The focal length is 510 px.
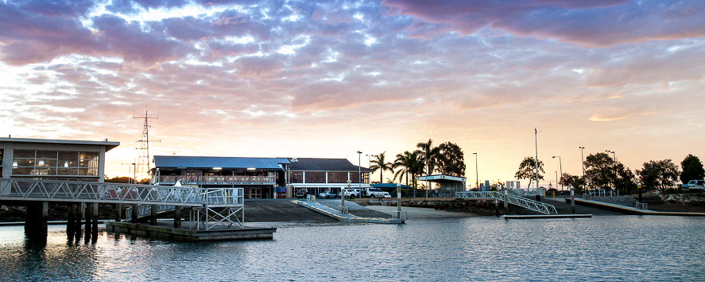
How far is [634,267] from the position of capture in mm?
24875

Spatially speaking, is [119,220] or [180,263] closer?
[180,263]

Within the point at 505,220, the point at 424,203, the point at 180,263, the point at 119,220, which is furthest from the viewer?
the point at 424,203

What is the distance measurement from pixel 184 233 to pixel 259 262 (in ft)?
37.7

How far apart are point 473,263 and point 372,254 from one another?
19.2 feet

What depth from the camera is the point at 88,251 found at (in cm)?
3019

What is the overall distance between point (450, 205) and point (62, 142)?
162 feet

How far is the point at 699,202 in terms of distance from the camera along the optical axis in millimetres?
68062

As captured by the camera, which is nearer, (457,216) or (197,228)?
(197,228)

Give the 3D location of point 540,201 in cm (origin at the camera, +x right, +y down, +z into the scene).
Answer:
(2628, 845, 7150)

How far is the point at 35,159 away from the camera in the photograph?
5162cm

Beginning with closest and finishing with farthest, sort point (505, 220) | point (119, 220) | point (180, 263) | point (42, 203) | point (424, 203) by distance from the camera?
point (180, 263) → point (42, 203) → point (119, 220) → point (505, 220) → point (424, 203)

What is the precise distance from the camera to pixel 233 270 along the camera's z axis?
932 inches

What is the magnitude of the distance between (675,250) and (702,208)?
4333 centimetres

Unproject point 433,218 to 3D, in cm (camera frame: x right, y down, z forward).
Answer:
(953, 915, 6006)

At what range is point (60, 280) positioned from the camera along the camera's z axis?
21.0m

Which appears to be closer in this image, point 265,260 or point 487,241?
point 265,260

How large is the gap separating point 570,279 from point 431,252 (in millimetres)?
9819

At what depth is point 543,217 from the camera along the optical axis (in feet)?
203

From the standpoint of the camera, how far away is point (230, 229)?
1443 inches

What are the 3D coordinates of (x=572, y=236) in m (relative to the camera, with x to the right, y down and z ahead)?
(16.88, 7.31, 39.25)

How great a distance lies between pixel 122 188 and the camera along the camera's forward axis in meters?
36.8

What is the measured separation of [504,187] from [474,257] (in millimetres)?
43778
